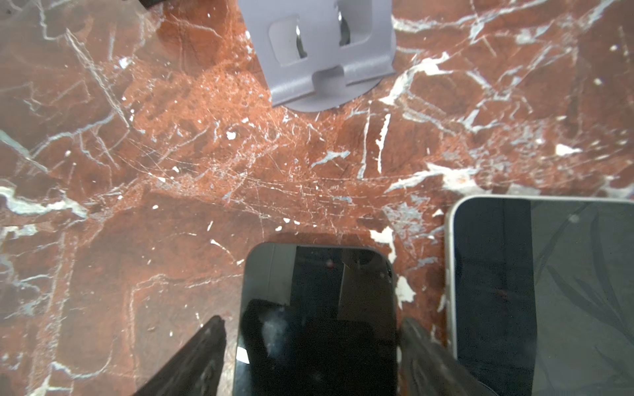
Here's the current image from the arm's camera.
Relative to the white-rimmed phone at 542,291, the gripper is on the left.
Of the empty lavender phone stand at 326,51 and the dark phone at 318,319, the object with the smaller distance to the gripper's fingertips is the dark phone.
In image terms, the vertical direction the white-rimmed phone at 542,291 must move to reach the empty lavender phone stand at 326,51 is up.
